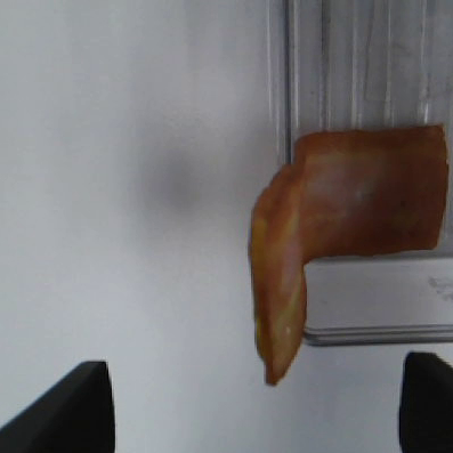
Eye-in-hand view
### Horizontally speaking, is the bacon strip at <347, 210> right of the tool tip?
yes

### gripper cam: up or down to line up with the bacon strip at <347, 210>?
up

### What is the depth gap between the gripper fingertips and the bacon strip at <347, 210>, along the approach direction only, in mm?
82 mm

